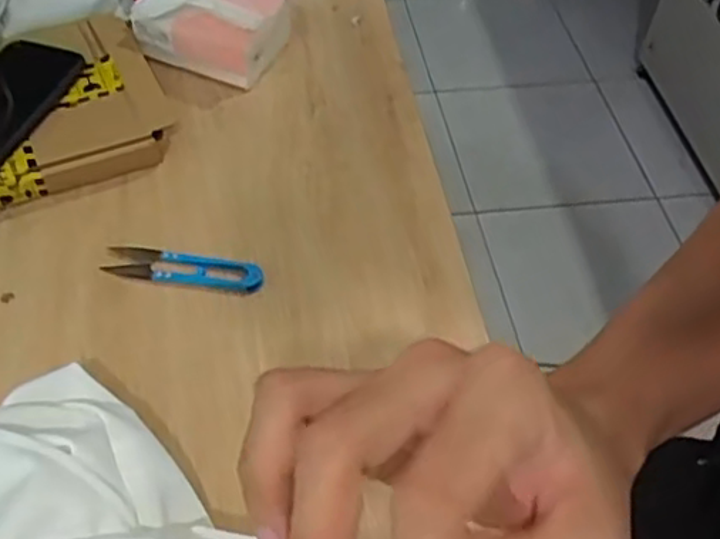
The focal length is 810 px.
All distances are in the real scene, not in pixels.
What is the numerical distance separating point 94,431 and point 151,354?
120 mm

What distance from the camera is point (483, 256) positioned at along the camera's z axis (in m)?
1.743

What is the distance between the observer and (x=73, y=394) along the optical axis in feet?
1.550

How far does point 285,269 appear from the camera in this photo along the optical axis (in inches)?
24.02

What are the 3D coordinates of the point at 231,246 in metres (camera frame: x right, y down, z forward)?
(-0.098, -0.017, 0.612)

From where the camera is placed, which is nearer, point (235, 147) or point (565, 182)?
point (235, 147)

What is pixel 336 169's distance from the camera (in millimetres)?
684

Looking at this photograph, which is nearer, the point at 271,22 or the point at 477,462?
the point at 477,462

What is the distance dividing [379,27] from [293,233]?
0.276m

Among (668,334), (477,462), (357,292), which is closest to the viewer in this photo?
(477,462)

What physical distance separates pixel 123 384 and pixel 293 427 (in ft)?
1.039

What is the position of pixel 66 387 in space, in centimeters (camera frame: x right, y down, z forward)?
(-17.6, 7.1, 47.8)

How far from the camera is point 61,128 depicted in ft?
2.130

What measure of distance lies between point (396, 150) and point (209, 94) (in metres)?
0.178

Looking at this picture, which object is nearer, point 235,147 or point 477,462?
point 477,462

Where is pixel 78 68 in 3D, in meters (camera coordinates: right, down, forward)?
(-0.243, -0.174, 0.689)

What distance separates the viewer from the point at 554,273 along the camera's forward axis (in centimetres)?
175.4

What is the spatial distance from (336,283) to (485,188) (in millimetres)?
1277

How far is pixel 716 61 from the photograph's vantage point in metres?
1.690

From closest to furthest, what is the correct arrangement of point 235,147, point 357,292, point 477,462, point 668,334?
point 477,462, point 668,334, point 357,292, point 235,147

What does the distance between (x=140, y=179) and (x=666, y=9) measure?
5.092 feet

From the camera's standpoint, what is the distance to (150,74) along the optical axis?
71.9 centimetres

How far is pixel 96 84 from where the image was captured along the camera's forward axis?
27.11 inches
